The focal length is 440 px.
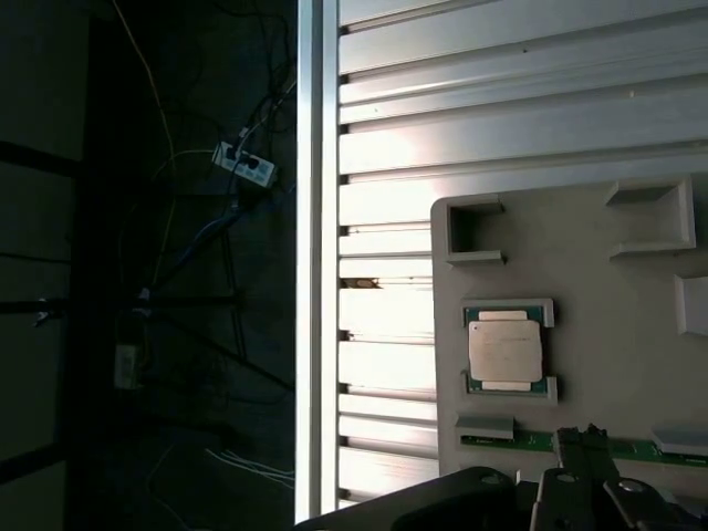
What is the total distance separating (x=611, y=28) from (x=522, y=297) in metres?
0.19

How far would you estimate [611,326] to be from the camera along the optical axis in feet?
0.89

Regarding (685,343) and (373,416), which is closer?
(685,343)

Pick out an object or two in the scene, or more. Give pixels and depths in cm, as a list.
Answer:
- cpu (506, 352): 28.7 cm

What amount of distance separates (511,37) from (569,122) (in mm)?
72

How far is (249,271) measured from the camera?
143.4 cm

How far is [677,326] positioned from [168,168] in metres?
1.59

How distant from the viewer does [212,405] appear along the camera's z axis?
1456 mm

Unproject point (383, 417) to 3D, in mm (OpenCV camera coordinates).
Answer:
(23, 111, 334)

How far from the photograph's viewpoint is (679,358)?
0.26 m

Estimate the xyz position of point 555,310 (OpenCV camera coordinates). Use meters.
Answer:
(0.131, 0.025, 0.282)

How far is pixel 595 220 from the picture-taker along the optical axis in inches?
10.92

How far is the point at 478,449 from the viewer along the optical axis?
0.29m

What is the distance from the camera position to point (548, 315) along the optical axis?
28.1 cm

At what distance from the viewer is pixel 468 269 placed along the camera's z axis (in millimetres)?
300

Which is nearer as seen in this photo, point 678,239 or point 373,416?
point 678,239

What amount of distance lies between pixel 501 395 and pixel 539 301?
67 mm
